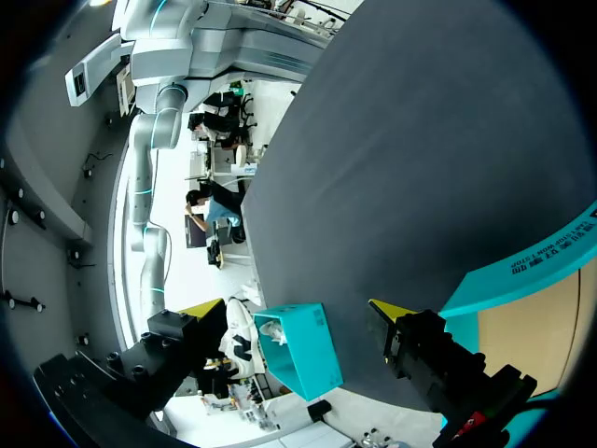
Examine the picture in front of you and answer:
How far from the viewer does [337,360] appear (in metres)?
0.505

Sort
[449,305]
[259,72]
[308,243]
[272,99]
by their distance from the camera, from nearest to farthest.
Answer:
[449,305], [308,243], [259,72], [272,99]

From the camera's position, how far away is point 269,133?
8.877ft

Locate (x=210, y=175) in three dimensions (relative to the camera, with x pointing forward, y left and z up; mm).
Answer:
(3081, 1479, 907)

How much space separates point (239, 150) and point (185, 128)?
226.4 cm

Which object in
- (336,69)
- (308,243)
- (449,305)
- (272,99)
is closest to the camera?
(449,305)

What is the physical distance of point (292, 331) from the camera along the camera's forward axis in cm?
48.8

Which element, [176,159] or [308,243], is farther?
[176,159]

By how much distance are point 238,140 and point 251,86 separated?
1.402m

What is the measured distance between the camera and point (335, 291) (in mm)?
504

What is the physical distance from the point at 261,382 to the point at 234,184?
3670mm

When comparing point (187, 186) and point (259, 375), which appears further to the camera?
point (187, 186)

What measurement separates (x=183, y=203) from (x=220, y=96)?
2.240 metres

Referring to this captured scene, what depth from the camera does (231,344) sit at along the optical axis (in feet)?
1.666

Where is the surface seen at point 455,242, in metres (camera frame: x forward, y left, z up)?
(0.230, -0.245, -0.021)

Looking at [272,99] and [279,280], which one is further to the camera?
[272,99]

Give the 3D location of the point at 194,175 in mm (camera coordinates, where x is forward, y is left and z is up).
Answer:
(3361, 1971, 1021)

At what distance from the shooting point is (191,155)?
11.448 feet

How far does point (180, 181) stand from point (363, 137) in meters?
3.792

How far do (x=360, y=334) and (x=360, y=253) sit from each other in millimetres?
212

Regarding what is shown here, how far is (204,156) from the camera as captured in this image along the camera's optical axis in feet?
11.244

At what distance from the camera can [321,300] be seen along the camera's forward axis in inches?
22.19

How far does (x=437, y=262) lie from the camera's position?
10.19 inches
